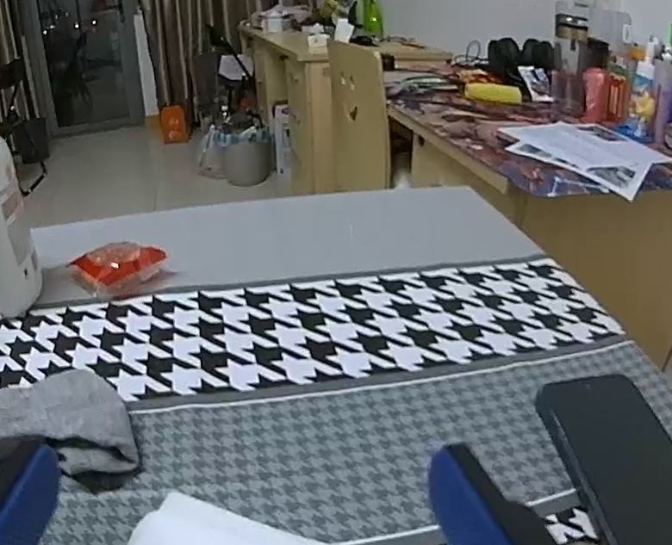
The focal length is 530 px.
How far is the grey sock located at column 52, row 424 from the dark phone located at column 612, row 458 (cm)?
Roughly 30.2 cm.
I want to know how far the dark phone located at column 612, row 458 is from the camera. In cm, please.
Looks like 25.2 cm.
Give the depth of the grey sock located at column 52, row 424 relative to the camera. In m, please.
Somewhere near 0.234 m.
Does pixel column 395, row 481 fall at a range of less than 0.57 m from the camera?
Yes
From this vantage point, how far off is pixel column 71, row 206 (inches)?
That's 96.8 in.
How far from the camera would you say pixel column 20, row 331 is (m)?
It's about 0.353 m away.
